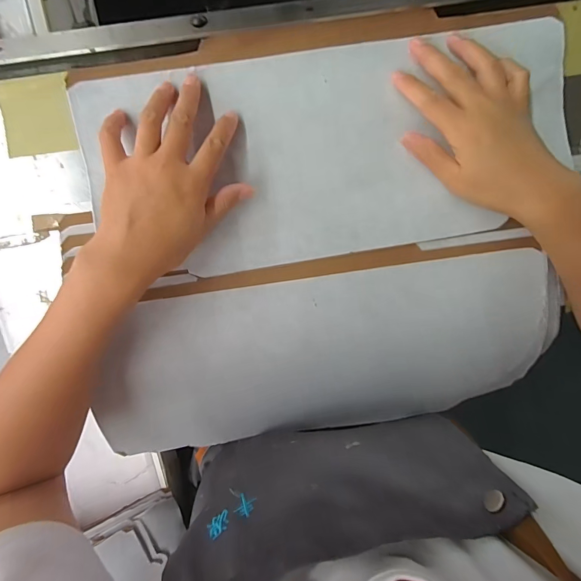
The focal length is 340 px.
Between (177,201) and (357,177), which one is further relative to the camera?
(357,177)

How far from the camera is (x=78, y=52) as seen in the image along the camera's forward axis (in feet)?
0.89

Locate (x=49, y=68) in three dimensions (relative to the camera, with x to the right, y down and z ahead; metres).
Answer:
(-0.195, -0.179, 0.278)

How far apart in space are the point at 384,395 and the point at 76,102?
1.229 ft

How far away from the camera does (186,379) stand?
12.65 inches

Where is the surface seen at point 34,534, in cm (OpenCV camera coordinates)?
(-16.1, 15.4, 21.7)

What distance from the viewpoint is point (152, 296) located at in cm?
28.8

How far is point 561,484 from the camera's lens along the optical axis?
0.789ft

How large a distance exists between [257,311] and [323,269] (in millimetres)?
71

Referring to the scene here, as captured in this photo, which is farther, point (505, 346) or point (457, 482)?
point (505, 346)

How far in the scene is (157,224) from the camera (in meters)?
0.26

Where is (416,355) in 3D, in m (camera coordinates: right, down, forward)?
(0.119, 0.062, 0.327)

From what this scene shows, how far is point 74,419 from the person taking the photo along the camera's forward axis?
27.7cm

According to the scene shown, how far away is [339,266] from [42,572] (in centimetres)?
29.1

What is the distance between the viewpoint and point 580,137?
32.1 centimetres

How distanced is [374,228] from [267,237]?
3.85 inches

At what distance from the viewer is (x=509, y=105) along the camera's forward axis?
27.7cm

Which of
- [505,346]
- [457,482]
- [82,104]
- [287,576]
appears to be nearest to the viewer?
[287,576]

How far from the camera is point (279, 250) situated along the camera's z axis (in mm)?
309

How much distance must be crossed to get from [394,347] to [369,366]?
0.03m

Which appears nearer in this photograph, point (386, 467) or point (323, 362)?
point (386, 467)

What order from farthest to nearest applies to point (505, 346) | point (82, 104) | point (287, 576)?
point (505, 346) → point (82, 104) → point (287, 576)

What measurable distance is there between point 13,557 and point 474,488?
292 millimetres
